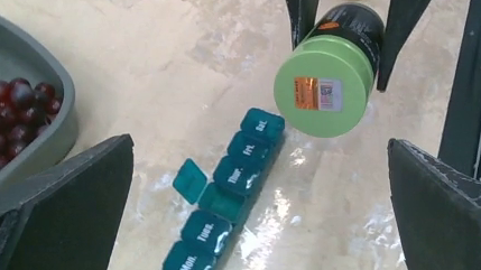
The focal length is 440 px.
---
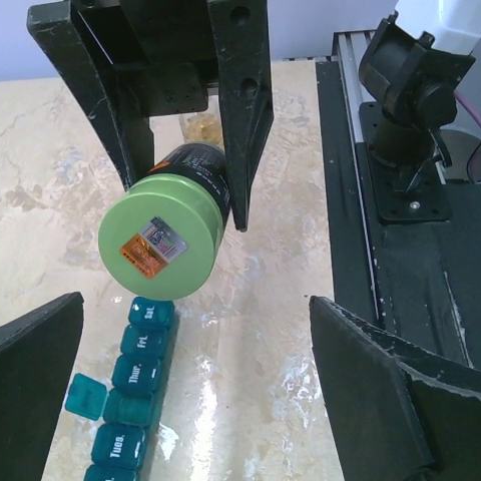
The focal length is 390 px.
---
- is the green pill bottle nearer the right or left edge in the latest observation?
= left
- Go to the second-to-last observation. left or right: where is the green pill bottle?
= right
